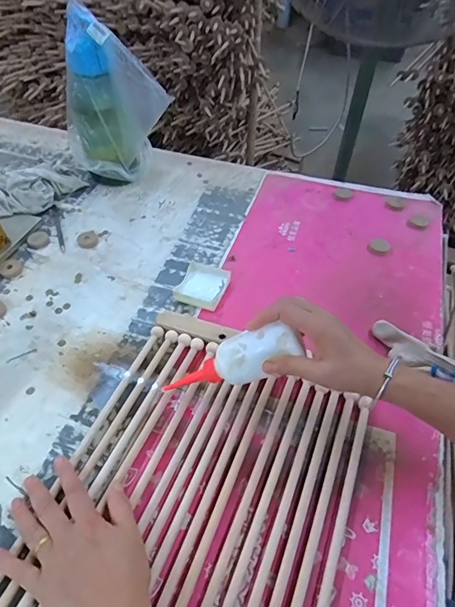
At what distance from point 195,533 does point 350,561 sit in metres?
0.159

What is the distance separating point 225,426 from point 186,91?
3.500ft

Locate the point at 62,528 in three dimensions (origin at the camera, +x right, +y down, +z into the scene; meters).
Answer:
(-0.161, 0.219, 0.399)

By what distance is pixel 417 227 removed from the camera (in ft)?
2.418

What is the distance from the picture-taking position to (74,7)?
64.4 cm

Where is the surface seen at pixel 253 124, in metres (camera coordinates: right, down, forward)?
(0.093, -0.634, 1.444)

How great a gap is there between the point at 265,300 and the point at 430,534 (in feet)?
1.194

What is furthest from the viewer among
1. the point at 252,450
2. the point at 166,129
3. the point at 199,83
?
the point at 166,129

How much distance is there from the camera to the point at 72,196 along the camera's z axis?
31.58 inches

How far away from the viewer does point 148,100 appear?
70.0cm

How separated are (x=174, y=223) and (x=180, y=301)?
0.200 m

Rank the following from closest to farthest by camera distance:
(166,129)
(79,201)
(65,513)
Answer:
(65,513) → (79,201) → (166,129)

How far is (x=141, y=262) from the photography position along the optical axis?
2.260 feet

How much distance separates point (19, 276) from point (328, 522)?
1.879 feet

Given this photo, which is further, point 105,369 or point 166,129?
point 166,129

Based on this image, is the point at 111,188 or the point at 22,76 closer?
the point at 111,188

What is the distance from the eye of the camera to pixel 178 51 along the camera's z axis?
1108mm

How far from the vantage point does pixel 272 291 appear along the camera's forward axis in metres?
0.657

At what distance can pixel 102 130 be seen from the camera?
732 mm

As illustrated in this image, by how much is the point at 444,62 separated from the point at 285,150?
68.7cm

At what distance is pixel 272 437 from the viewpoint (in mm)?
491

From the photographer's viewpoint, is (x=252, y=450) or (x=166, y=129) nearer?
(x=252, y=450)

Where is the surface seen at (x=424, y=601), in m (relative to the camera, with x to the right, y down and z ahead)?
(0.188, 0.284, 0.389)
